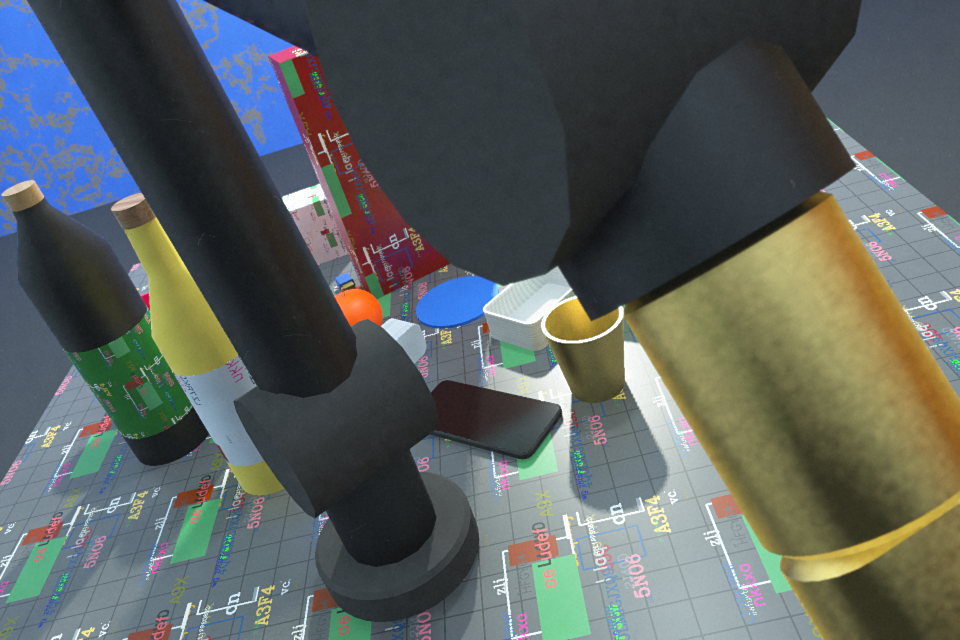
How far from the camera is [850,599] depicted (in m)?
0.20

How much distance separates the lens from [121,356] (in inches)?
31.58

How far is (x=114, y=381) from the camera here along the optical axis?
0.81 m

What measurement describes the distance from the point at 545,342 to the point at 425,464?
0.19 metres

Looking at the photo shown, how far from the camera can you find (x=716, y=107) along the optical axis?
18.0 cm

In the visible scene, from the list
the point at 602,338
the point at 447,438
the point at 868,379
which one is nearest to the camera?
the point at 868,379

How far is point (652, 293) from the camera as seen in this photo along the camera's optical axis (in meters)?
0.20

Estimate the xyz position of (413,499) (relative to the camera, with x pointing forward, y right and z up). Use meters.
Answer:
(0.618, -0.050, -0.135)

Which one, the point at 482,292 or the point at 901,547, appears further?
the point at 482,292

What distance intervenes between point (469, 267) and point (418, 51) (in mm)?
62

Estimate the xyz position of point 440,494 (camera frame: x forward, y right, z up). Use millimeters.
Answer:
(676, -33, -144)

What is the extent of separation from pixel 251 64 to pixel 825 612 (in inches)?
143.90

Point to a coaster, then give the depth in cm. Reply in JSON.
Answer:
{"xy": [456, 302], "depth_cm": 97.9}

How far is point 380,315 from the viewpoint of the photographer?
95.1cm

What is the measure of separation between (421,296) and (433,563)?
457 millimetres

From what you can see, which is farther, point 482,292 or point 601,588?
point 482,292

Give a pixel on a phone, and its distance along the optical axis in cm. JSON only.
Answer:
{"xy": [493, 418], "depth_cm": 77.9}

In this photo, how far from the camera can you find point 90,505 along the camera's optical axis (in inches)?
33.39

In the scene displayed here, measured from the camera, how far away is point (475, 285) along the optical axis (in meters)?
1.00
